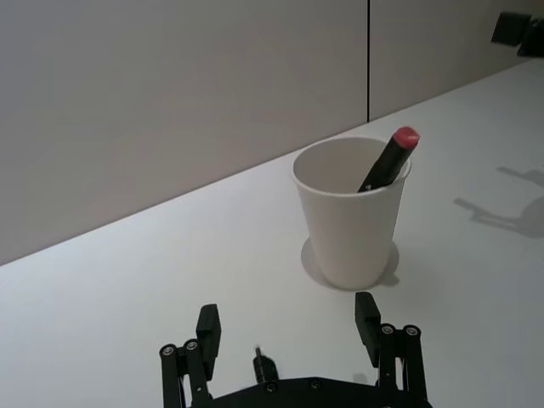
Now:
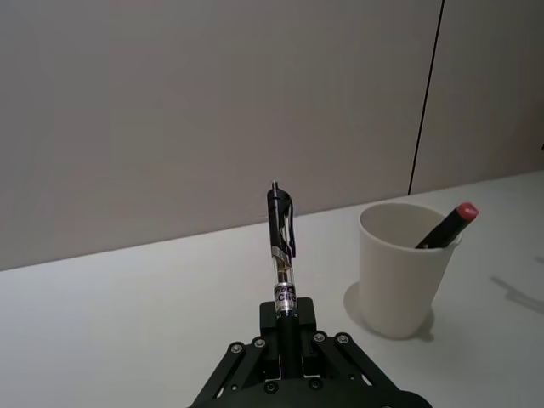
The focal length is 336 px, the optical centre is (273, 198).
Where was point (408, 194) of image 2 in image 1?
[367, 120]
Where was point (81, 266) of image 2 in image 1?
[8, 278]
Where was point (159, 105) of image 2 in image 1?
[42, 74]
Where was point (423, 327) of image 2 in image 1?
[387, 270]
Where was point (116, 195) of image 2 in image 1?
[27, 191]
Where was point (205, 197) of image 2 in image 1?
[136, 171]
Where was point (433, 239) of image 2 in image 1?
[374, 177]
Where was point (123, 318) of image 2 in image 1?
[58, 328]
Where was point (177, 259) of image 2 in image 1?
[118, 247]
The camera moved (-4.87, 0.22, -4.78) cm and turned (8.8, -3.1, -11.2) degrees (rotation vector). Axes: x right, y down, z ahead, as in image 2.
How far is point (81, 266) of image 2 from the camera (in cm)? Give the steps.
In image 1: (8, 278)
Lens distortion: small
Without the rotation = (8, 278) rotated by (-8.8, 3.1, 11.2) degrees = (12, 278)
Disparity in x = 12 - 81 = -69 px
Pixels from centre = 12 - 273 = -261 px
Depth = (focal length × move right - pixels from centre × move ahead) / disparity = (336 × (-4.87) - (-261) × (-4.78)) / (-69) = (-1636.32 - 1247.58) / (-69) = -2883.9 / (-69) = 41.8 cm
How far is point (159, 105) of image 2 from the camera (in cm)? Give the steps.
In image 1: (42, 74)
Lens distortion: small
Without the rotation = (42, 74) rotated by (-8.8, 3.1, 11.2) degrees = (99, 96)
Disparity in x = 99 - 159 = -60 px
Pixels from centre = 99 - 273 = -174 px
Depth = (focal length × move right - pixels from centre × move ahead) / disparity = (336 × (-4.87) - (-174) × (-4.78)) / (-60) = (-1636.32 - 831.72) / (-60) = -2468.04 / (-60) = 41.1 cm
